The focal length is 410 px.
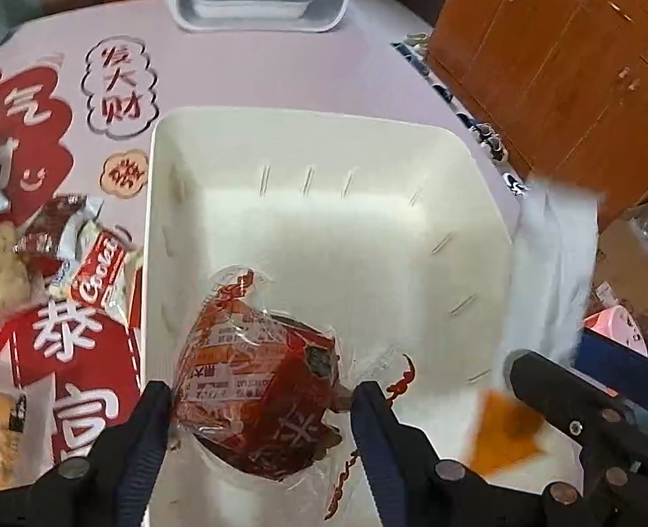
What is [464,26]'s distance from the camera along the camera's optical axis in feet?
5.66

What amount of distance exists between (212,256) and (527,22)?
6.037 feet

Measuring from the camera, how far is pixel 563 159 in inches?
58.85

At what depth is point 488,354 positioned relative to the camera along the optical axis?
0.29m

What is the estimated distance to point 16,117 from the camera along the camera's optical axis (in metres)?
0.32

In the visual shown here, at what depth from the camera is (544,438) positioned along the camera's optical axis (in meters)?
0.14

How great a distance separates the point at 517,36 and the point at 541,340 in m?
1.90

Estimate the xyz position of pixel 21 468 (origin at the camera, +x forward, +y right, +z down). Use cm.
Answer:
(15.8, -16.5, 11.5)

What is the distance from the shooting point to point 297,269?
312mm

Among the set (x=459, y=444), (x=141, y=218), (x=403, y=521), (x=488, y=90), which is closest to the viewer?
(x=403, y=521)

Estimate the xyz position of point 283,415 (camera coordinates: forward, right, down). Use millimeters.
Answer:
(94, -9, 37)

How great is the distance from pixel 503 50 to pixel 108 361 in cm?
199.5

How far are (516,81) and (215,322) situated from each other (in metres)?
1.96

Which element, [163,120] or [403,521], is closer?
[403,521]

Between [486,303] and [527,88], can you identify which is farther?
[527,88]

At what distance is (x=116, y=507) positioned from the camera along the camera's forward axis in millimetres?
60

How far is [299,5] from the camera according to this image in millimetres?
476

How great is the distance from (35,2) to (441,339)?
766mm

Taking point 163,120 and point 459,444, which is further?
point 459,444

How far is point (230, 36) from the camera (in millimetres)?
474

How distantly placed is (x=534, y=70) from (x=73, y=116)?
5.915ft

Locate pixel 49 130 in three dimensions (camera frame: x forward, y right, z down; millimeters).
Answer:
(323, -267, -140)

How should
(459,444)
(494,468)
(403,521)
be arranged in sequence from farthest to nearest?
1. (459,444)
2. (494,468)
3. (403,521)
